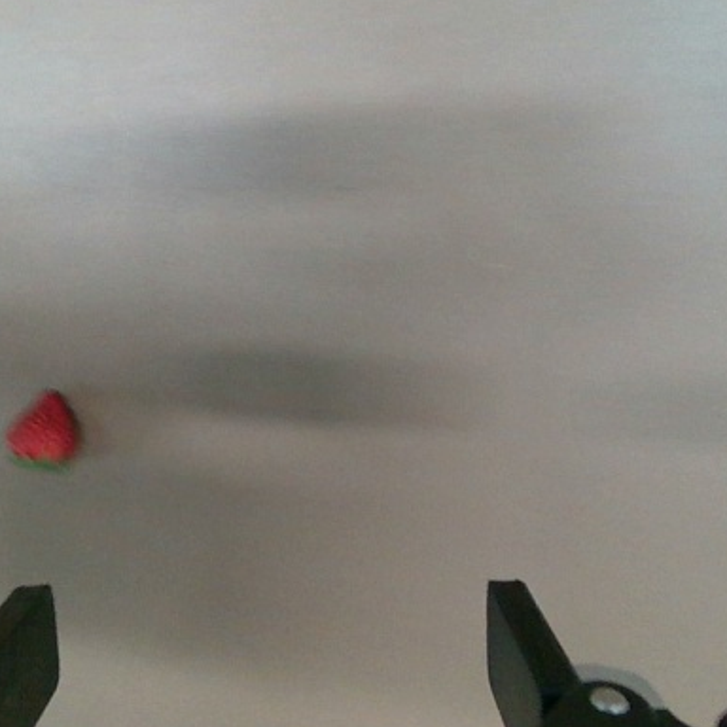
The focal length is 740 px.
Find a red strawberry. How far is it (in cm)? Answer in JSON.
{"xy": [44, 436], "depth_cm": 36.8}
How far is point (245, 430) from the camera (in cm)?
34.3
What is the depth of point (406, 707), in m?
0.36
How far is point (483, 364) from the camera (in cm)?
29.8
